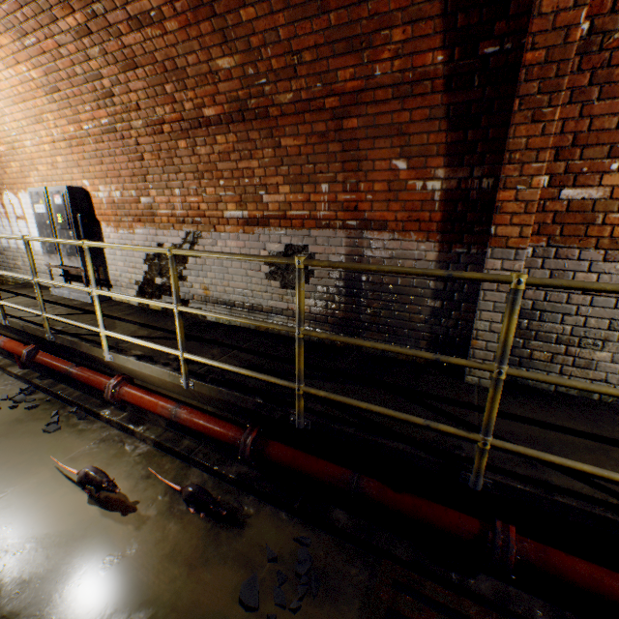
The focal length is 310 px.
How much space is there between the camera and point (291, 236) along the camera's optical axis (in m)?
3.63

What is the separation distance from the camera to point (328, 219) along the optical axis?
337cm

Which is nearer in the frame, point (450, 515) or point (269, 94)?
point (450, 515)

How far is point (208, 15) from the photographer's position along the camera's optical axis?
2.74 metres

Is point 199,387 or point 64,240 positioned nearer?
point 199,387

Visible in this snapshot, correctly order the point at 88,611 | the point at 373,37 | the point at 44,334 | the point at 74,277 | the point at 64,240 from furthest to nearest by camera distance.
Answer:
the point at 74,277
the point at 44,334
the point at 64,240
the point at 373,37
the point at 88,611

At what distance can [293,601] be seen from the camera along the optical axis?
6.90 ft

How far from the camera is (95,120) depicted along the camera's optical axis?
422 cm

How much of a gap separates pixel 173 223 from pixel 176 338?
5.60 ft

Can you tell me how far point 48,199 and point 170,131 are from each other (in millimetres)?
3080

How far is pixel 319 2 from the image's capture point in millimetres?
2396

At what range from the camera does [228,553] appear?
2393 millimetres

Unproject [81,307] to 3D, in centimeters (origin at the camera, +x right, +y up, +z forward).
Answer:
(-383, 4, 520)

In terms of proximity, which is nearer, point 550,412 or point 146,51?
point 550,412

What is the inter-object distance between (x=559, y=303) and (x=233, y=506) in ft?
11.0

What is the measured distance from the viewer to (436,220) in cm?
289

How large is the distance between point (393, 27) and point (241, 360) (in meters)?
3.20

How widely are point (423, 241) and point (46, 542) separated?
4.09 metres

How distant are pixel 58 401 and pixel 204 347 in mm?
2451

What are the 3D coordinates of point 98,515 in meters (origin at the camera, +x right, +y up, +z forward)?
(-1.83, -1.79, 2.68)

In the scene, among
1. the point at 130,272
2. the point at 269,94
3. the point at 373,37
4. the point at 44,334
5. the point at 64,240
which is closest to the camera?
the point at 373,37

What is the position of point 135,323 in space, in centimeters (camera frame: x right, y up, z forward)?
(-250, -20, 446)

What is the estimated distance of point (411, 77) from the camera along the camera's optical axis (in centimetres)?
251
